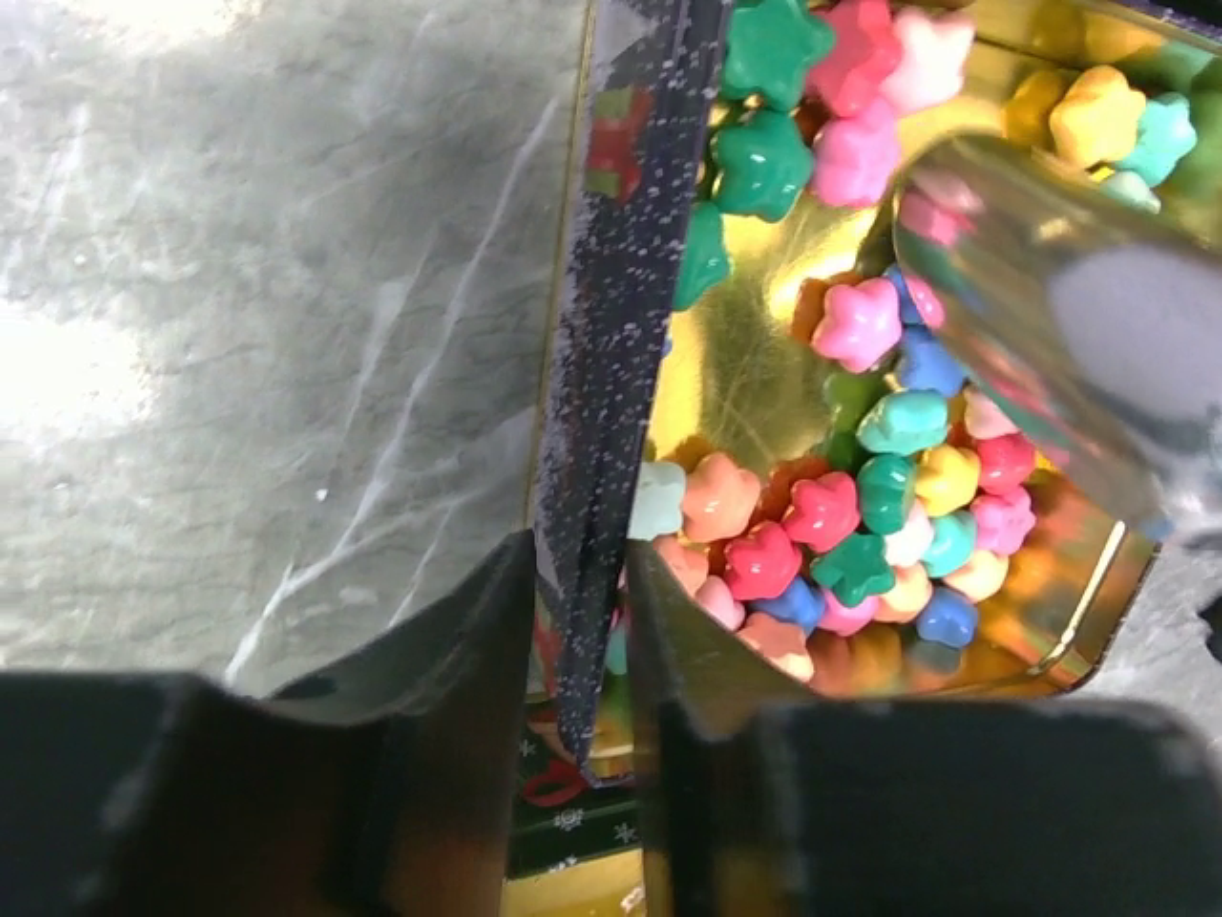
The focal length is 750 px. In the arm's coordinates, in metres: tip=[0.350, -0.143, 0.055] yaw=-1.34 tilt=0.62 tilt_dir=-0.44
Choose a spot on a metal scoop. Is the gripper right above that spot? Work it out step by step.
Metal scoop: at (1083, 306)
Going straight down, the gripper lands at: (578, 552)
Error right in the image ~ 0.101 m
Error up in the image ~ 0.045 m
Image right, in the arm's axes = (cos(yaw), sin(yaw)) = (cos(-1.34), sin(-1.34)) = (0.229, -0.973)
Image up, in the arm's axes = (-sin(yaw), cos(yaw)) = (0.973, 0.229)
Move = error right * image right + error up * image up = 0.101 * (0.229, -0.973) + 0.045 * (0.973, 0.229) = (0.067, -0.088) m
Goal = tip + move = (0.350, -0.143) + (0.067, -0.088) = (0.417, -0.231) m
Length of the move = sqrt(0.067**2 + (-0.088)**2) = 0.111 m
Lined up (within 0.02 m)? 0.111 >= 0.02, so no
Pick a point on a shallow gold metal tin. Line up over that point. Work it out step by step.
Shallow gold metal tin: at (739, 383)
Going straight down, the gripper lands at: (578, 552)
Error right in the image ~ 0.059 m
Error up in the image ~ 0.017 m
Image right, in the arm's axes = (cos(yaw), sin(yaw)) = (cos(-1.34), sin(-1.34)) = (0.229, -0.973)
Image up, in the arm's axes = (-sin(yaw), cos(yaw)) = (0.973, 0.229)
Move = error right * image right + error up * image up = 0.059 * (0.229, -0.973) + 0.017 * (0.973, 0.229) = (0.030, -0.054) m
Goal = tip + move = (0.350, -0.143) + (0.030, -0.054) = (0.380, -0.197) m
Length of the move = sqrt(0.030**2 + (-0.054)**2) = 0.062 m
Lined up before moving (within 0.02 m)? 0.062 >= 0.02, so no
